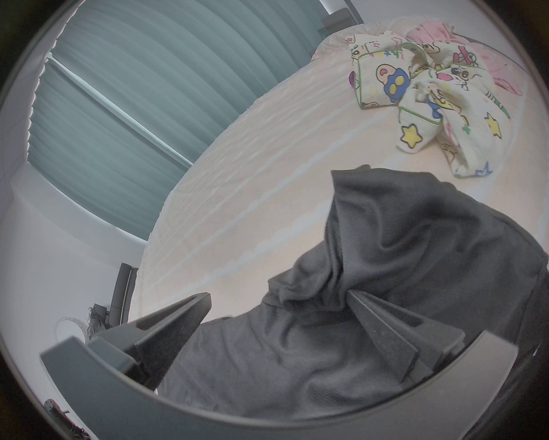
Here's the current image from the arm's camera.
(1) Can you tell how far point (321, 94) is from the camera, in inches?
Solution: 11.1 in
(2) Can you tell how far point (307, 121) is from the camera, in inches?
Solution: 9.9 in
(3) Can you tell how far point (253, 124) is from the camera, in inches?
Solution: 18.4 in
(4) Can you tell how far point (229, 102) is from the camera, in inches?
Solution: 38.3 in
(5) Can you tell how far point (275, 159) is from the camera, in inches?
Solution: 9.8 in
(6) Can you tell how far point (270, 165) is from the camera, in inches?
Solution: 9.8 in
